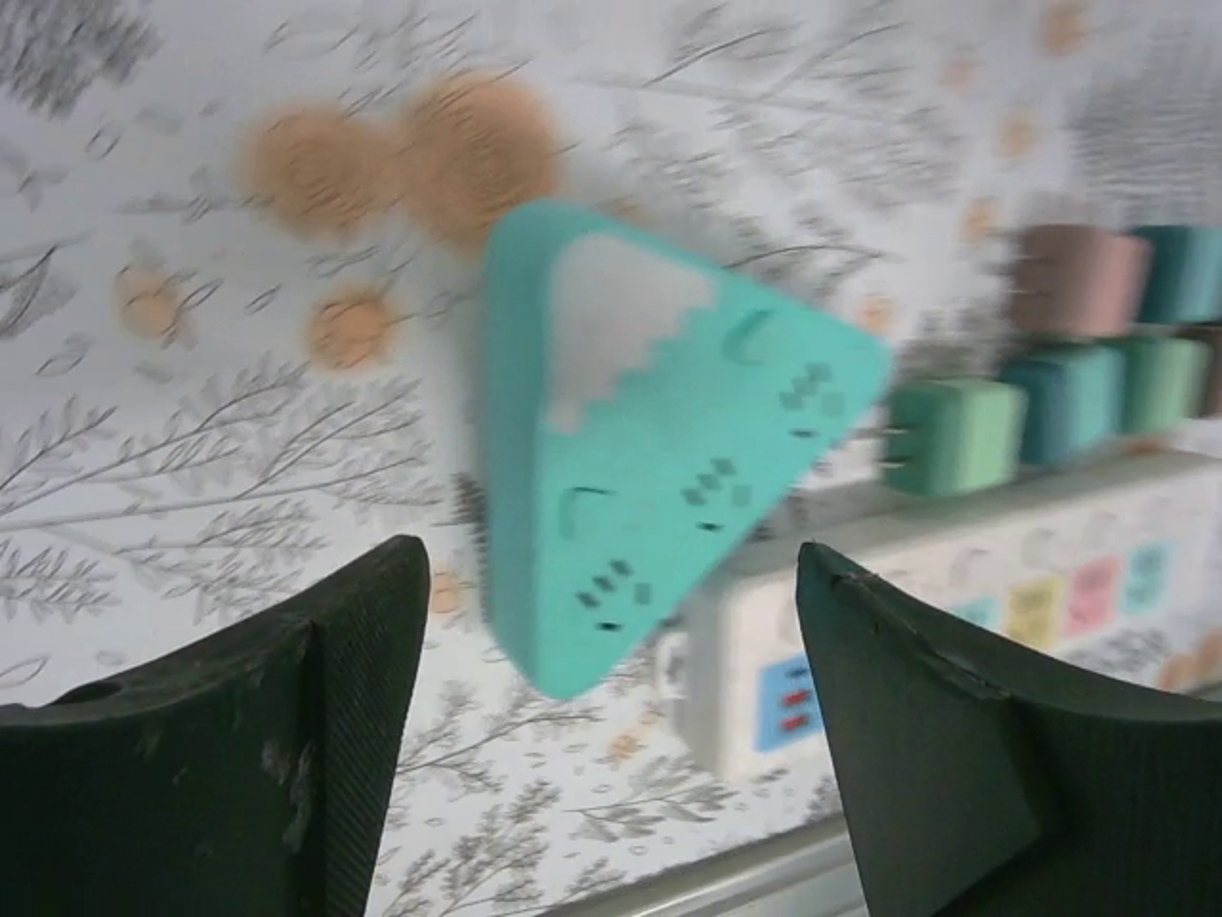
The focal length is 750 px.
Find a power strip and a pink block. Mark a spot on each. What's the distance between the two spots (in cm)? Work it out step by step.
Power strip: at (1051, 562), depth ~ 31.1 cm
Pink block: at (1079, 276), depth ~ 28.4 cm
Difference in the image plane ~ 11.4 cm
Depth difference = 31.1 - 28.4 = 2.7 cm
Total distance = sqrt(difference in the image plane**2 + depth difference**2) = sqrt(11.4**2 + 2.7**2) = 11.7 cm
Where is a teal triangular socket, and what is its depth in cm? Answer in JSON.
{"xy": [663, 392], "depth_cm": 19.6}
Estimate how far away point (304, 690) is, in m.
0.091
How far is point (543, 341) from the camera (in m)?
0.176
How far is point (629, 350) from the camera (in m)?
0.185
